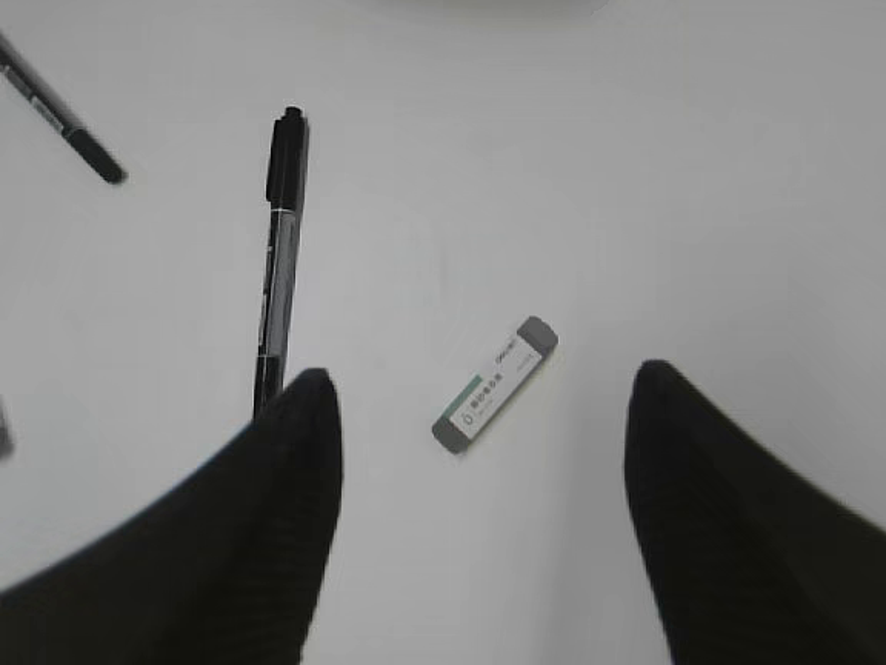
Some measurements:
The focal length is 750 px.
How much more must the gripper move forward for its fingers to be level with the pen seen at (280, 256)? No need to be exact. 19 centimeters
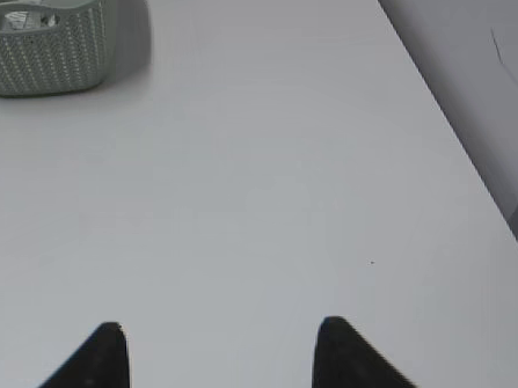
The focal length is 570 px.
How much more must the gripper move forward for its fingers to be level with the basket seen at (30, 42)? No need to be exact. 41 centimeters
